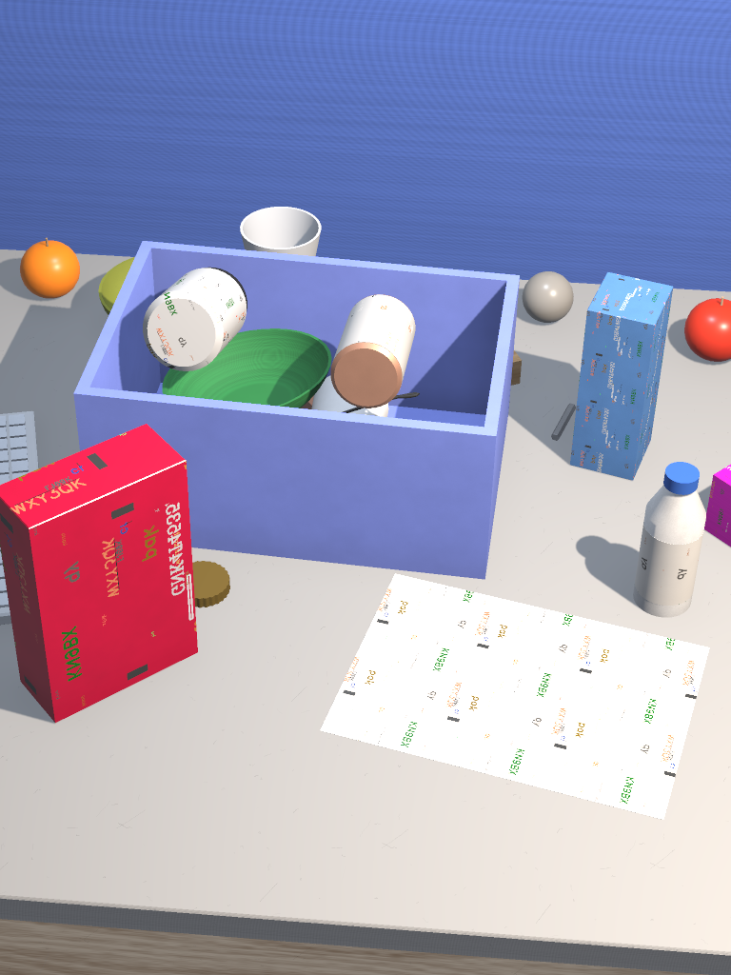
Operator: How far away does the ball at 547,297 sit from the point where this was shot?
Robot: I'd say 1.99 m.
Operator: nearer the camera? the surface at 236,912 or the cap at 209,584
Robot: The nearer one is the surface at 236,912.
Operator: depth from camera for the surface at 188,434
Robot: Looks like 1.64 m.
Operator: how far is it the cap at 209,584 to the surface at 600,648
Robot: Just about 0.36 m.
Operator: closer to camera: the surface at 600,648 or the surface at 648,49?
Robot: Should be the surface at 600,648.
